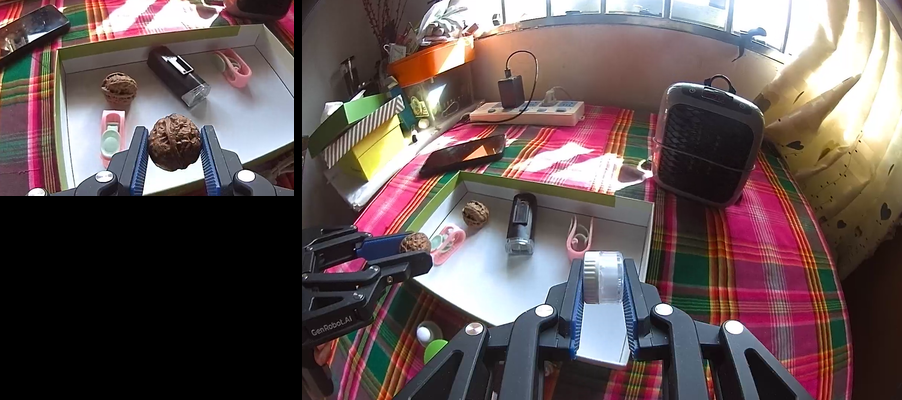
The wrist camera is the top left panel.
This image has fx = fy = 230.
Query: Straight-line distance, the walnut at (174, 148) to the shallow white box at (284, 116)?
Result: 160 millimetres
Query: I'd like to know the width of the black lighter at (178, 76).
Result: 30 millimetres
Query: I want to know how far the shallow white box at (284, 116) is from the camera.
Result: 215 millimetres
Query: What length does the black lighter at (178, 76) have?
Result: 72 millimetres
